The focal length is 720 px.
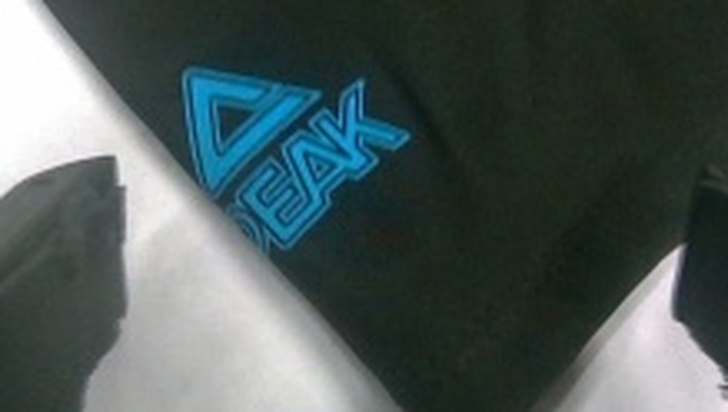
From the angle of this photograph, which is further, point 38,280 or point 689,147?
point 689,147

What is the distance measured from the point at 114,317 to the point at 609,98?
0.282 feet

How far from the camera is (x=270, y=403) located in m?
0.104

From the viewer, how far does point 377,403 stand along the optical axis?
10.6 centimetres

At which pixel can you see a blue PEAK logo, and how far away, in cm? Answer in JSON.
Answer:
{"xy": [287, 154], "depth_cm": 10.6}

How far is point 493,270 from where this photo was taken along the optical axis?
10.8cm

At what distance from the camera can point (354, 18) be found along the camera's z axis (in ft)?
0.379

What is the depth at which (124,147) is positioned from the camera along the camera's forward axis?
110mm

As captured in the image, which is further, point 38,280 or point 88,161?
point 88,161

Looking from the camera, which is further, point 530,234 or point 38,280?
point 530,234

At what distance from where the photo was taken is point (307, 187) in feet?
0.346

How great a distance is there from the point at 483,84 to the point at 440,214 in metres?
0.024

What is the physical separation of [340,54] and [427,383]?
0.051 meters

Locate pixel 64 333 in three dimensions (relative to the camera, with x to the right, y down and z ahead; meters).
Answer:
(-0.032, 0.014, 0.076)

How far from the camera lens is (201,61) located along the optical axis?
0.360 feet

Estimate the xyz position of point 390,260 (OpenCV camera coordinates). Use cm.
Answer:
(0.4, 0.8, 10.4)

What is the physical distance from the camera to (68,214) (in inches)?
3.07
